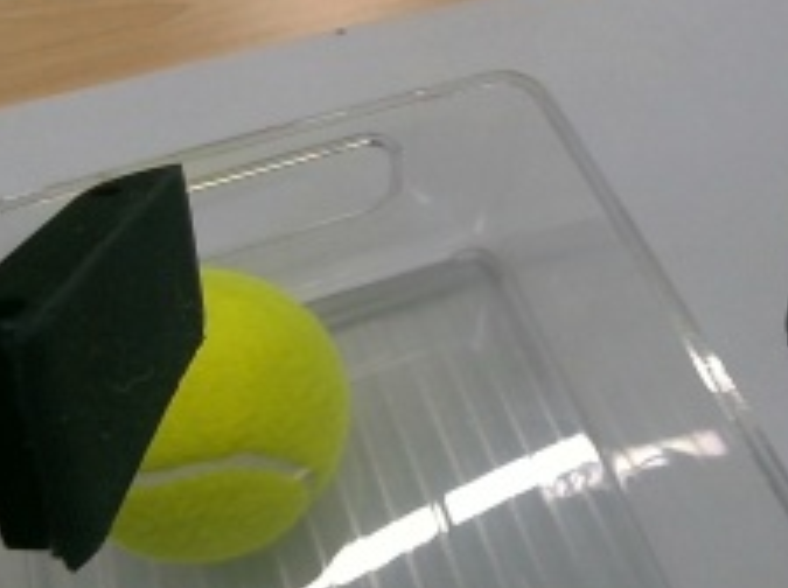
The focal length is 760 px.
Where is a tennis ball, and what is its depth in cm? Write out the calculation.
Position in the image: (239, 463)
Edges: (202, 561), (295, 301)
Size in the image = sqrt((295 - 202)^2 + (561 - 301)^2) = 276 px
Physical size: about 6.0 cm
Distance from the camera = focal length * physical size / size in the image = 760 * 6.0 / 276 = 16.5 cm
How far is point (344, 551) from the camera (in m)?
0.198
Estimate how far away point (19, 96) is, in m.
0.310
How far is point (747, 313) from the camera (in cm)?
24.3
